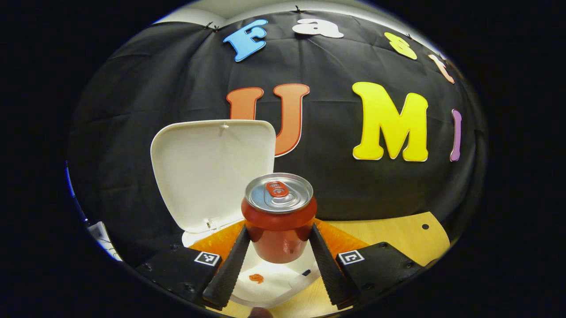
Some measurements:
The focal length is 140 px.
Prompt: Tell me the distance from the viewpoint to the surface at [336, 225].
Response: Around 20.3 in.

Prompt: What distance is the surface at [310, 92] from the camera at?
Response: Around 15.9 in.

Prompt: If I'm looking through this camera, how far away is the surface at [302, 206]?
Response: Around 3.7 in.

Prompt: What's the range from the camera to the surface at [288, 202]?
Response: Around 3.8 in.

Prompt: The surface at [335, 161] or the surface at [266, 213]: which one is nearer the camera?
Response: The surface at [266, 213].

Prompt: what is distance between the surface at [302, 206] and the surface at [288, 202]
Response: Around 0.4 in.

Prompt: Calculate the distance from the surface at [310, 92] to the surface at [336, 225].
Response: Around 23.1 in.

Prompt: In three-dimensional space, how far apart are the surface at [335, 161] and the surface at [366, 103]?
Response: Around 9.5 in.

